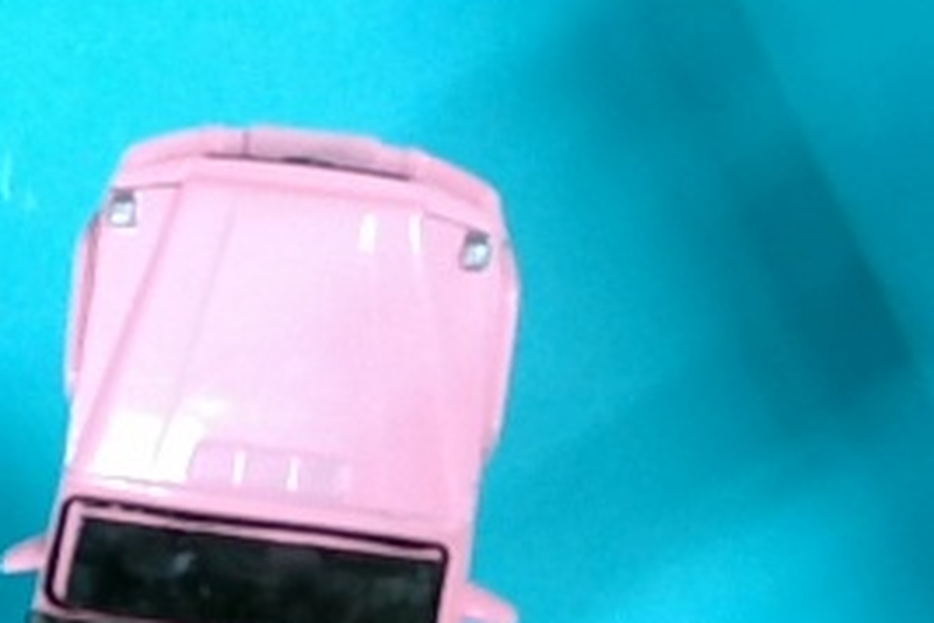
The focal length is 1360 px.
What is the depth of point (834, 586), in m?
0.293
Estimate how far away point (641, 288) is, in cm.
27.0
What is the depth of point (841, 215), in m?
0.274
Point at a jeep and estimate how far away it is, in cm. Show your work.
Pixel: (292, 383)
Opposite edges: (67, 364), (502, 410)
Size in pixels = sqrt((502 - 67)^2 + (410 - 364)^2) = 437 px
True size ≈ 4.7 cm
Distance from the camera = focal length * true size / size in pixels = 1360 * 4.7 / 437 = 14.6 cm
